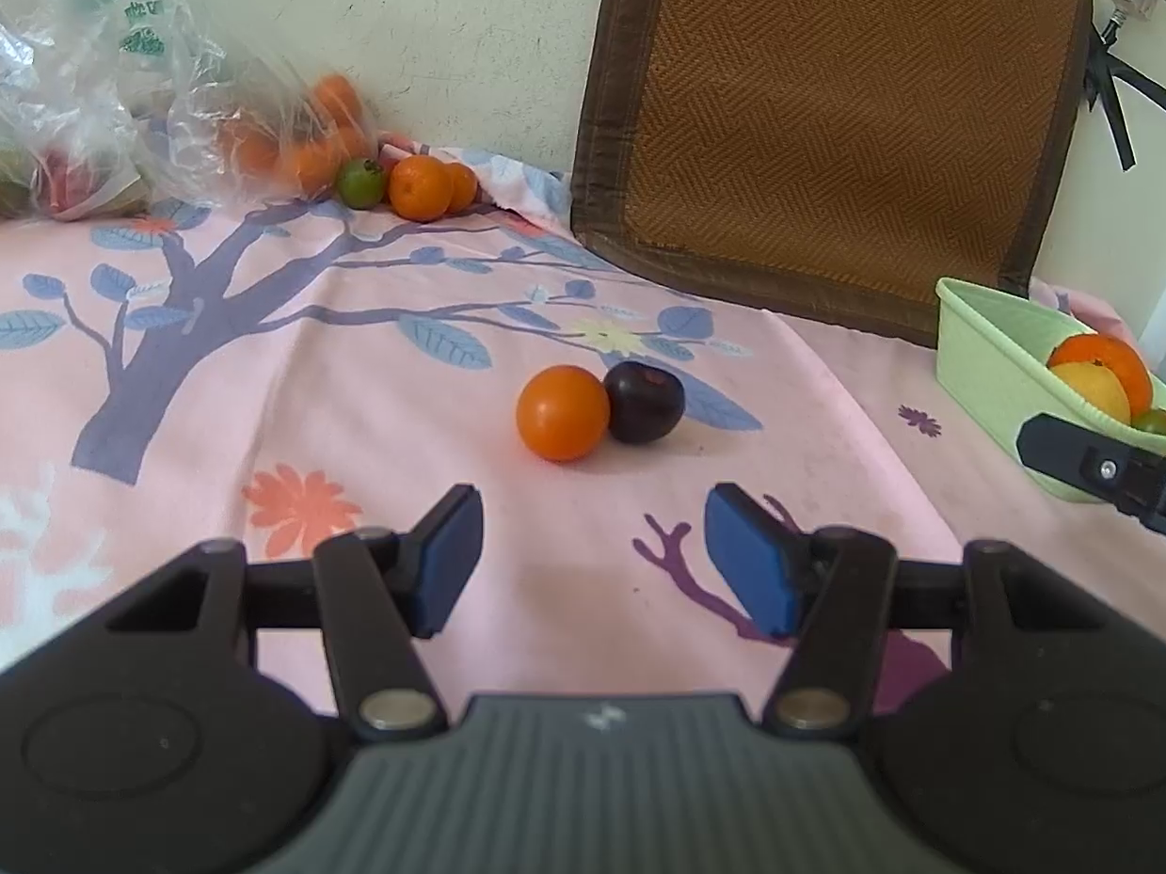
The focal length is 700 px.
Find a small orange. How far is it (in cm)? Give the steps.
Position in the image: (564, 405)
Edges: (562, 365), (562, 461)
Size in pixels = 461 - 365 = 96 px
Real size ≈ 3.1 cm
Depth = focal length * real size / size in pixels = 700 * 3.1 / 96 = 22.6 cm
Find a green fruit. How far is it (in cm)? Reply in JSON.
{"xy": [359, 183], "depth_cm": 36.4}
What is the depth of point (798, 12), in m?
0.412
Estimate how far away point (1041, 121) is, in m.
0.448
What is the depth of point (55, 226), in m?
0.254
